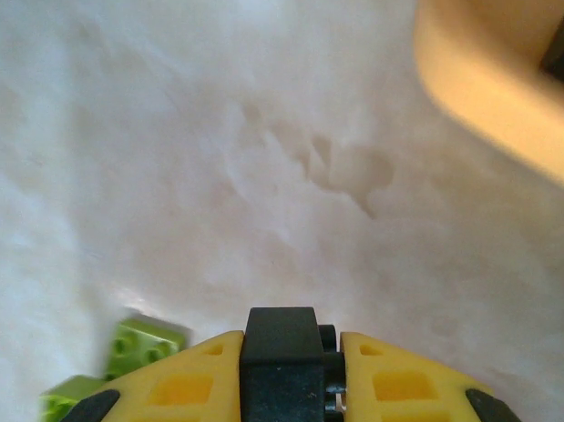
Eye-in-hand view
range to the green brick at (142, 345) (cm)	15.8
range to the surface at (337, 8) (cm)	16.4
range to the black brick at (282, 341) (cm)	8.4
range to the surface at (55, 175) (cm)	17.8
range to the surface at (280, 296) (cm)	16.2
